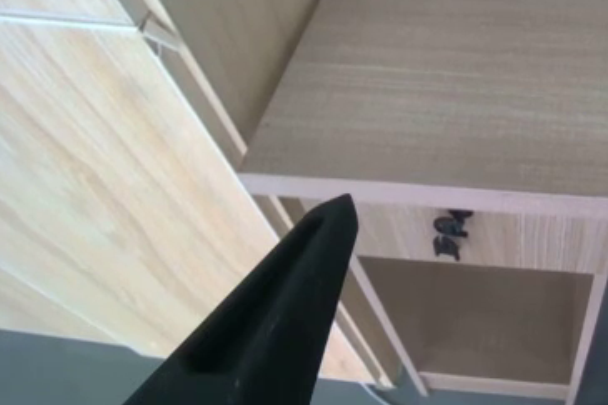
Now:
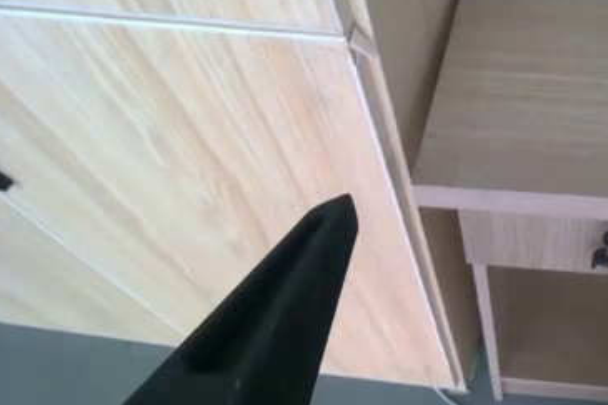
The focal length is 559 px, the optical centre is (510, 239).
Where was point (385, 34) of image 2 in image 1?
[203, 26]
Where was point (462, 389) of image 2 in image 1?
[387, 384]
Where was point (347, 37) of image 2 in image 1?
[139, 27]
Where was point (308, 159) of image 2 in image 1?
[149, 149]
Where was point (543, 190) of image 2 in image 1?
[362, 177]
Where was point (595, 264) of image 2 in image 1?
[438, 252]
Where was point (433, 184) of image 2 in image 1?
[257, 172]
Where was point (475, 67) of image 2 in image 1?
[323, 60]
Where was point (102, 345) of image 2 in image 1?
[37, 342]
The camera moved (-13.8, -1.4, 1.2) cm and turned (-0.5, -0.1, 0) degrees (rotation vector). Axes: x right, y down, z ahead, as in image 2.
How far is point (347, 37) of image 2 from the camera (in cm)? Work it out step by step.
Match in image 1: (139, 27)
Lens distortion: small
Corrected for the turn = (139, 27) rotated by (0.5, 0.1, 0) degrees = (139, 22)
Disparity in x = 139 - 347 = -208 px
Pixels from centre = 139 - 510 = -371 px
Depth = (focal length × move right - pixels from centre × move ahead) / disparity = (559 × (-13.8) - (-371) × 1.2) / (-208) = (-7714.2 - (-445.2)) / (-208) = -7269 / (-208) = 34.9 cm
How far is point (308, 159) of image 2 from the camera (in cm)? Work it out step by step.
Match in image 1: (149, 149)
Lens distortion: small
Corrected for the turn = (149, 149) rotated by (0.5, 0.1, 0) degrees = (150, 144)
Disparity in x = 150 - 308 = -158 px
Pixels from centre = 150 - 510 = -360 px
Depth = (focal length × move right - pixels from centre × move ahead) / disparity = (559 × (-13.8) - (-360) × 1.2) / (-158) = (-7714.2 - (-432)) / (-158) = -7282.2 / (-158) = 46.1 cm
